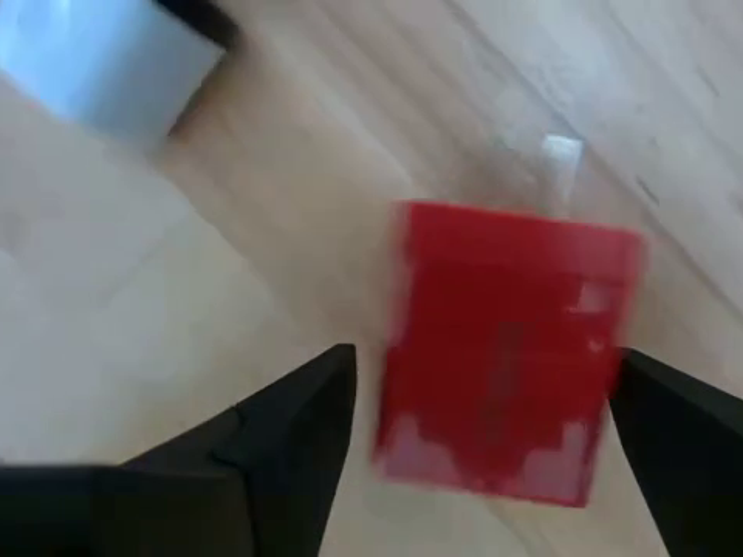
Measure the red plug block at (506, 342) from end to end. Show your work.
Actual size ≈ 5.1 cm
Endpoints: (485, 492), (525, 216)
Size in the image = √((525 − 485)² + (492 − 216)²) = 279 px
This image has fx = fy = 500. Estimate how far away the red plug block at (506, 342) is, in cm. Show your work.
Distance = focal length × actual size ÷ size in the image = 500 × 5.1 ÷ 279 = 9.1 cm
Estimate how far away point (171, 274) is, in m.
0.12
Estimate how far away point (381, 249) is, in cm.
11.3
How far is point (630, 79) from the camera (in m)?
0.10
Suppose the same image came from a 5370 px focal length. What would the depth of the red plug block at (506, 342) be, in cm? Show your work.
Distance = focal length × actual size ÷ size in the image = 5370 × 5.1 ÷ 279 = 98.2 cm
